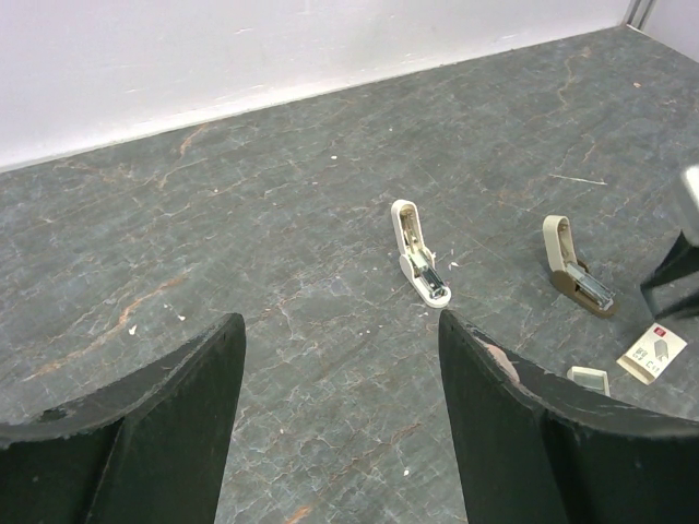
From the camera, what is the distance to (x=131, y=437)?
70mm

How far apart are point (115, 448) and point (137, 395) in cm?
1.9

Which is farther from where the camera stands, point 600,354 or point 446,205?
point 446,205

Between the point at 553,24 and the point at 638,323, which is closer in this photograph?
the point at 638,323

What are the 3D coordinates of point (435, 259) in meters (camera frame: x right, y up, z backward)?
(0.092, 0.003, -0.507)

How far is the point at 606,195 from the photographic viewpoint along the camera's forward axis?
0.568m

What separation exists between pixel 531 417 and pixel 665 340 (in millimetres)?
434

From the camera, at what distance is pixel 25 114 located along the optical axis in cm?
60.9

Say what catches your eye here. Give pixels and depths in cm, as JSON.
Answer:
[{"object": "cream stapler", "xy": [417, 253], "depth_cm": 48.1}]

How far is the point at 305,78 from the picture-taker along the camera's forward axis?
72.5cm

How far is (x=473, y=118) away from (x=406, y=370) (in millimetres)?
411

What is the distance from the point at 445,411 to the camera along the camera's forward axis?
0.402 meters

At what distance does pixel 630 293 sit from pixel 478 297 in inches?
6.08

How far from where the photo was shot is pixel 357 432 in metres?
0.391

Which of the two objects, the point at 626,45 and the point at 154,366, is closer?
the point at 154,366

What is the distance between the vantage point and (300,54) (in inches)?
27.49

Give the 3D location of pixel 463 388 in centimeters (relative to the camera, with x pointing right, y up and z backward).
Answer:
(2.8, -3.1, -11.7)

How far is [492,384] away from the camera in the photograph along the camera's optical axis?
0.094m
